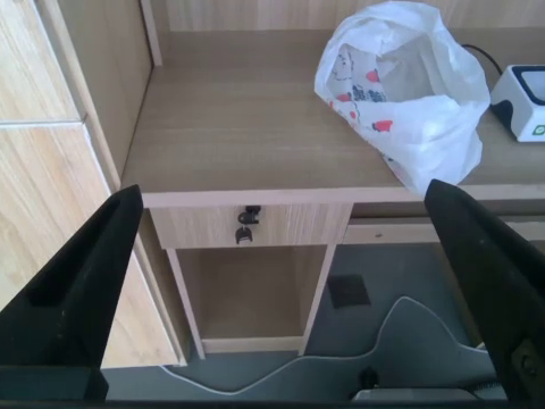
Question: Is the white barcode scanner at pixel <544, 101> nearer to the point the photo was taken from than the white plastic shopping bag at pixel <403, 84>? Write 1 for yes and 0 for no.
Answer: 1

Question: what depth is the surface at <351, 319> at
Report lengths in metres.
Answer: 1.092 metres.

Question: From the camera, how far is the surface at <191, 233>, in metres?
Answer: 0.556 metres.

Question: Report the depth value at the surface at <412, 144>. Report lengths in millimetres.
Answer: 466 millimetres.

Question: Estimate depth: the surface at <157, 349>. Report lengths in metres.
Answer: 0.827 metres.

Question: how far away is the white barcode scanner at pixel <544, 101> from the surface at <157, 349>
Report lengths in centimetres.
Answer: 85.0 centimetres.

